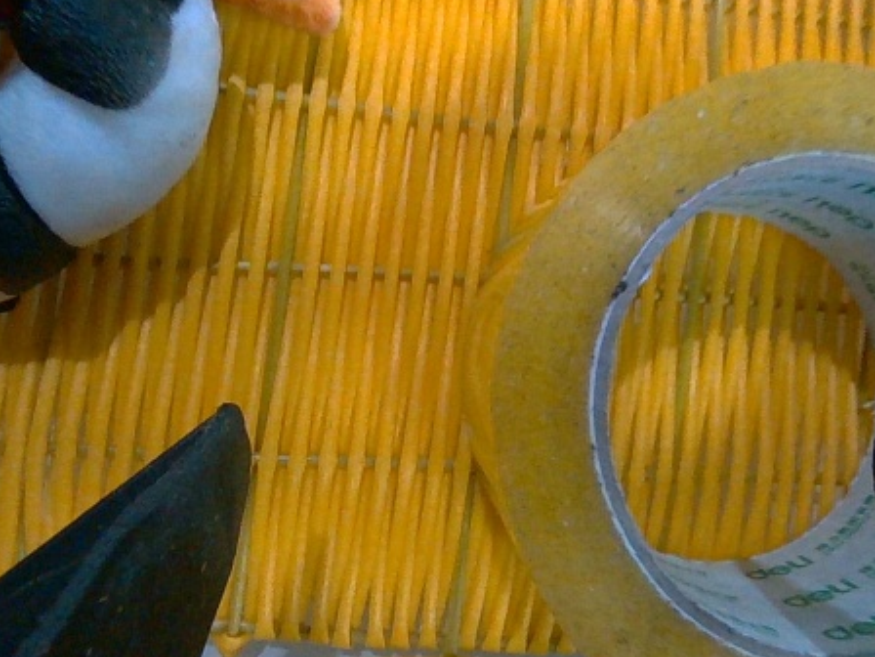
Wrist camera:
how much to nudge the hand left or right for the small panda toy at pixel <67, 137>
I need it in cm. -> 7.6 centimetres to the left
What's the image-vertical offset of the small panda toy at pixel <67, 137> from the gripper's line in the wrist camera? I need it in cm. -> 2.6 centimetres up
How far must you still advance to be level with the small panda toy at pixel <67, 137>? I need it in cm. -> 4.2 centimetres
